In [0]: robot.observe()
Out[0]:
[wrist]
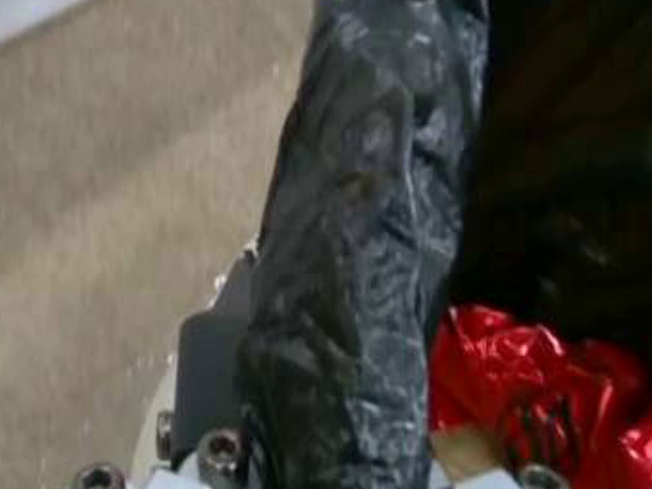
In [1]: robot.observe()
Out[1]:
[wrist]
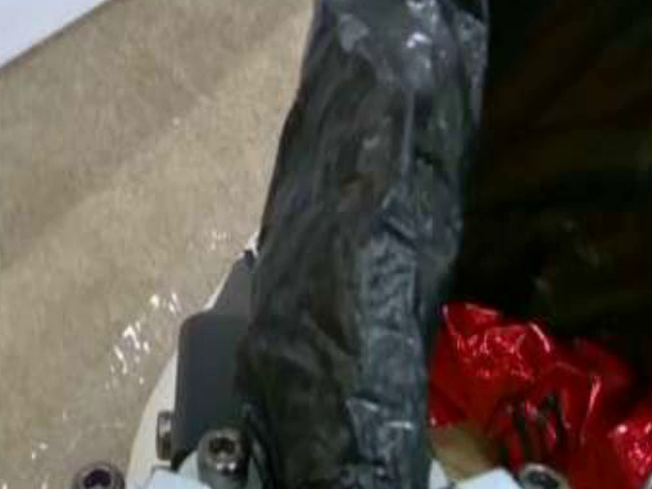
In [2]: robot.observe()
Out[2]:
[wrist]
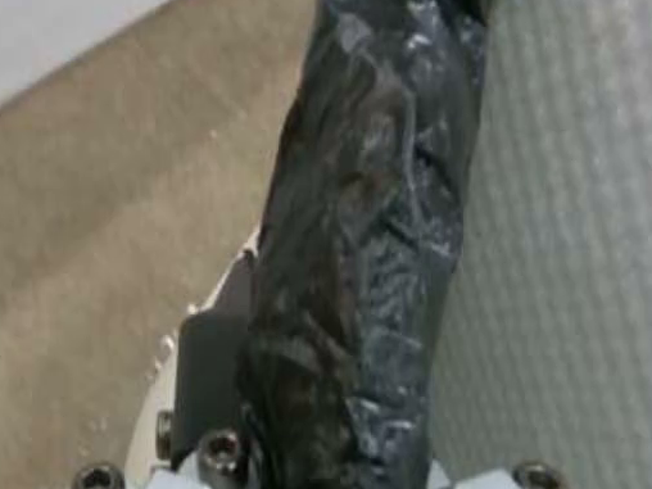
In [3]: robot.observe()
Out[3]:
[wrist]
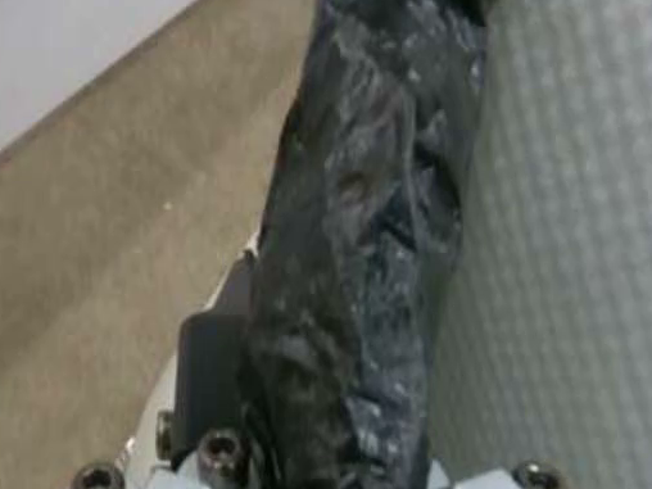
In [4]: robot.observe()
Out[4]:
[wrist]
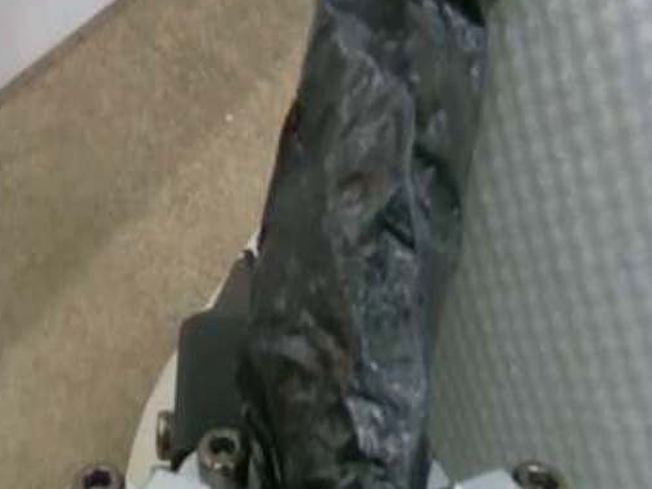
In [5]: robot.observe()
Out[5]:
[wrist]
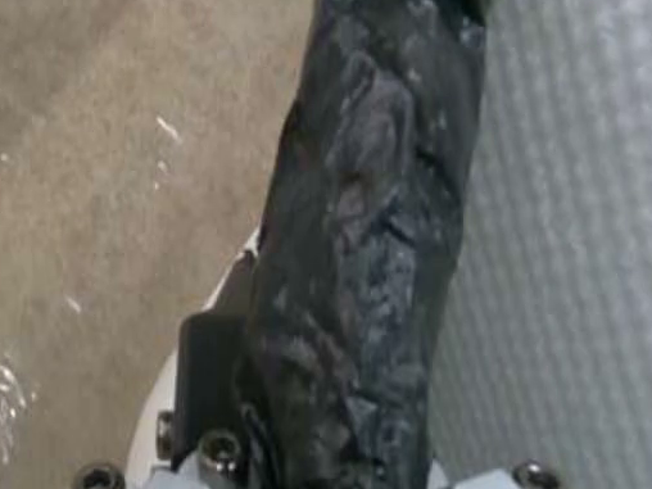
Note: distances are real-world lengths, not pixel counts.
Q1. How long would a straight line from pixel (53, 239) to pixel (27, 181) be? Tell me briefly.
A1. It's about 53 millimeters.

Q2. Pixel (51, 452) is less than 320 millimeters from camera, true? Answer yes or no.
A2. No.

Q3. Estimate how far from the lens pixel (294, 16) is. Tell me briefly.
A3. About 815 millimeters from the camera.

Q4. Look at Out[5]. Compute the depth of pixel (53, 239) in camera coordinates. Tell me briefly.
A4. Roughly 536 millimeters from the viewpoint.

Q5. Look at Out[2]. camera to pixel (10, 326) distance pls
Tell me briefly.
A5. Around 500 millimeters.

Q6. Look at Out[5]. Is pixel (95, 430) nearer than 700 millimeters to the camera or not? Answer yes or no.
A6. Yes.

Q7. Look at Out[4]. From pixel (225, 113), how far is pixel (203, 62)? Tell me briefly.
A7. Around 49 millimeters.

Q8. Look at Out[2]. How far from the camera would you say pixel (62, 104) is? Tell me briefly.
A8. Roughly 623 millimeters from the viewpoint.

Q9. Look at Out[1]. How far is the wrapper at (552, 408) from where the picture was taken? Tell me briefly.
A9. 226 millimeters.

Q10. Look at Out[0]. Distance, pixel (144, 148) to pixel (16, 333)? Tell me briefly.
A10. I'd say 178 millimeters.

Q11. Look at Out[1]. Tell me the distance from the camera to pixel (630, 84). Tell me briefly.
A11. Pixel (630, 84) sits about 189 millimeters away.

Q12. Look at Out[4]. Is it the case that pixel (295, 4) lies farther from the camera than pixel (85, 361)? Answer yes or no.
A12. Yes.

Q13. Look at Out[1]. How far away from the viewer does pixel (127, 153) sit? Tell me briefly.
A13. 640 millimeters from the camera.

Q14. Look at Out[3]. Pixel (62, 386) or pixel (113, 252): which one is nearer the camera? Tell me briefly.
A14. That's pixel (62, 386).

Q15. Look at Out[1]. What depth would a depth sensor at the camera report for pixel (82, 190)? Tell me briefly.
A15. 595 millimeters or so.

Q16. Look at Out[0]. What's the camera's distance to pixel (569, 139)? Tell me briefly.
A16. 201 millimeters from the camera.

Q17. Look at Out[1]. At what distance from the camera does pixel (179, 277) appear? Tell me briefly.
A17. The camera is 608 millimeters from pixel (179, 277).

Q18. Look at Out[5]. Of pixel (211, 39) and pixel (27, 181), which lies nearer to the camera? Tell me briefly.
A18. Closer: pixel (27, 181)

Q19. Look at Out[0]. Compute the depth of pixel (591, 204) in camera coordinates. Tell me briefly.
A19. About 212 millimeters from the camera.

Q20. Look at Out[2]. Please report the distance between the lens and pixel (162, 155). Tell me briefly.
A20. It's about 657 millimeters away.

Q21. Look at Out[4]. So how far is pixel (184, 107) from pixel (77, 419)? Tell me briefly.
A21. I'd say 237 millimeters.

